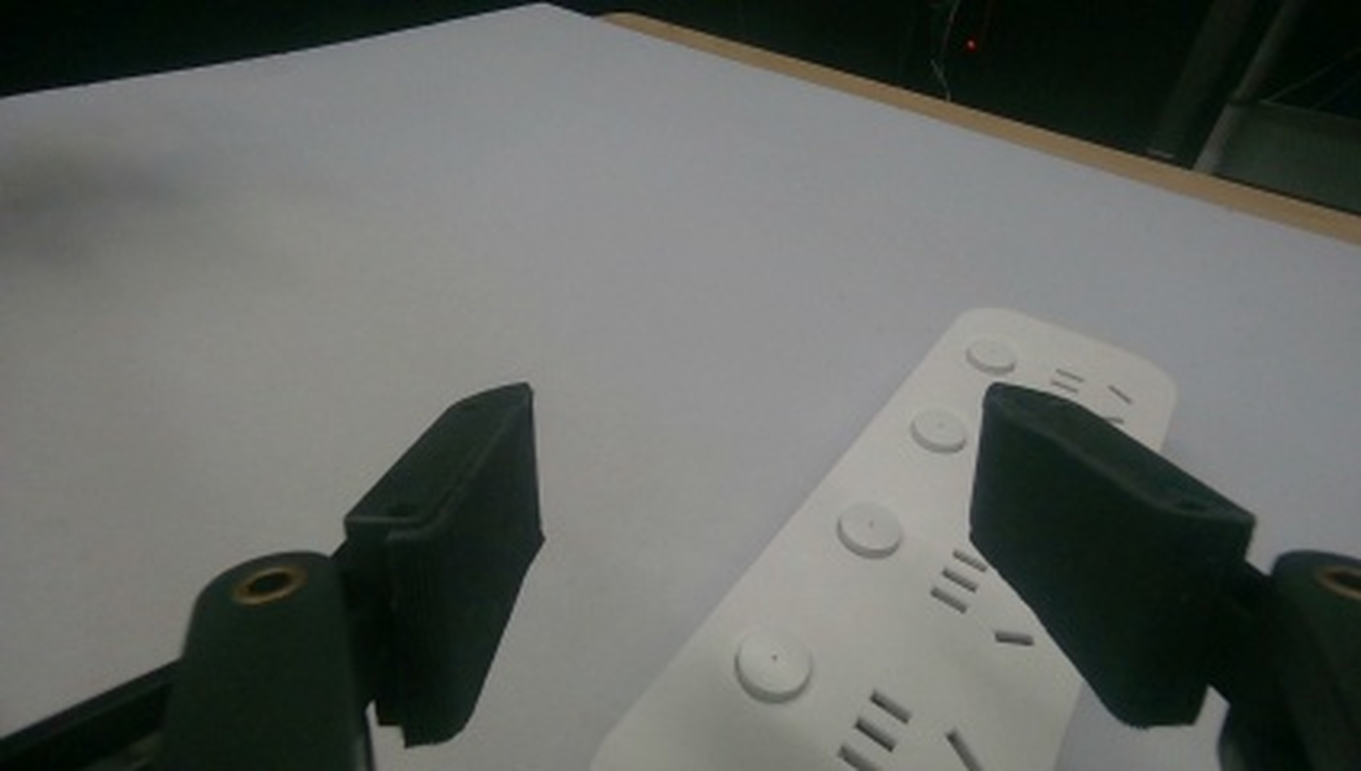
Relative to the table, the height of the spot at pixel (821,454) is 0.00 m.
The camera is 0.16 m above the table.
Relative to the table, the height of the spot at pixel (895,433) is 0.03 m.
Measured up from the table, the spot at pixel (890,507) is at 0.03 m.
